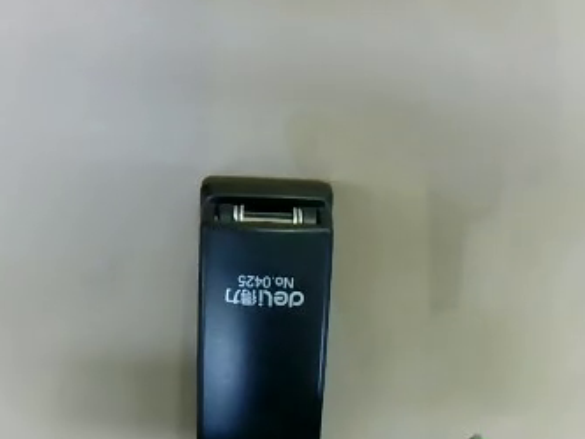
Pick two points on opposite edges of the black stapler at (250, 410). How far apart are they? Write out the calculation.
Actual span ≈ 2.7 cm
Opposite edges: (197, 409), (321, 412)
Span in the image = √((321 − 197)² + (412 − 409)²) = 124 px
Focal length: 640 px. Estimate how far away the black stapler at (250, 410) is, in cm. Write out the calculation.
Depth = focal length × actual span ÷ span in the image = 640 × 2.7 ÷ 124 = 13.9 cm
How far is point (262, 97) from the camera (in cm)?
15.2
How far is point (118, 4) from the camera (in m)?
0.14
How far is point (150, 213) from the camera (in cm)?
16.1
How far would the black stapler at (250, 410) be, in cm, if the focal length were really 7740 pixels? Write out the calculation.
Depth = focal length × actual span ÷ span in the image = 7740 × 2.7 ÷ 124 = 168.5 cm
